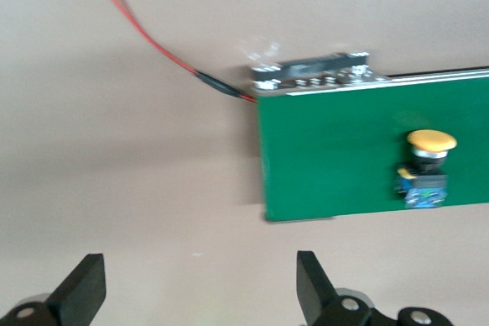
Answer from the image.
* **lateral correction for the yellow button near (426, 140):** Right.
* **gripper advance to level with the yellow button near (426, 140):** 16.1 centimeters.
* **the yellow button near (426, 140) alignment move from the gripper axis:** Right 21.2 centimeters, up 4.4 centimeters.
